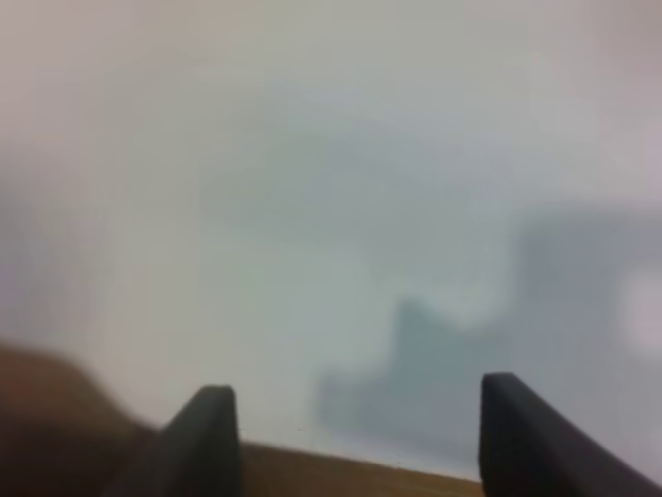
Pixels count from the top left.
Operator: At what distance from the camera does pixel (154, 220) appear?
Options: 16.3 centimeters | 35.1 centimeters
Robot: 35.1 centimeters
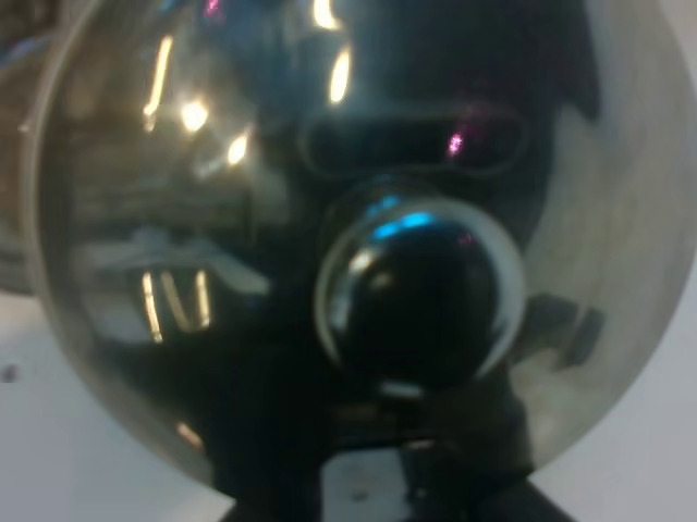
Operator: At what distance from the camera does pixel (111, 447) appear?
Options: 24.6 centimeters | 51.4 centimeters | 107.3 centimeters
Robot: 24.6 centimeters
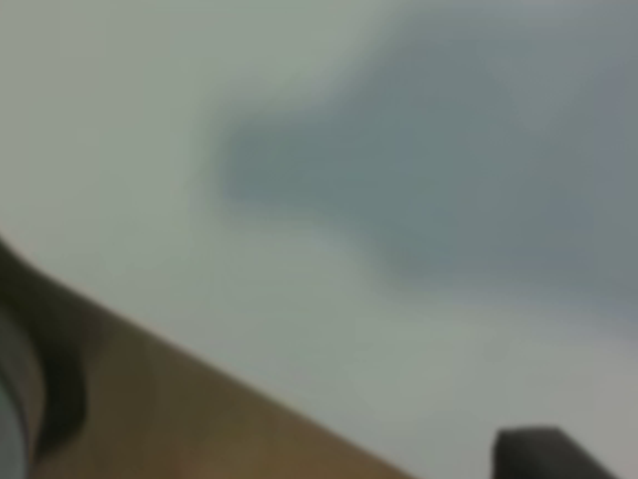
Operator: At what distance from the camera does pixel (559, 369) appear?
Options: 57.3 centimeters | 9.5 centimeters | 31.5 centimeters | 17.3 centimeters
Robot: 31.5 centimeters
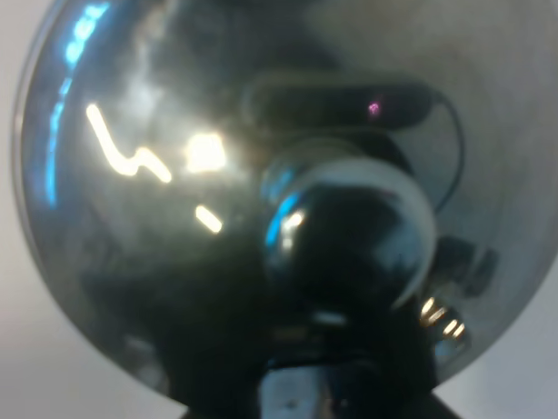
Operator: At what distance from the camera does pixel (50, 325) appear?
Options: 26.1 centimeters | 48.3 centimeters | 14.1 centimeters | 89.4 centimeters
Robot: 26.1 centimeters
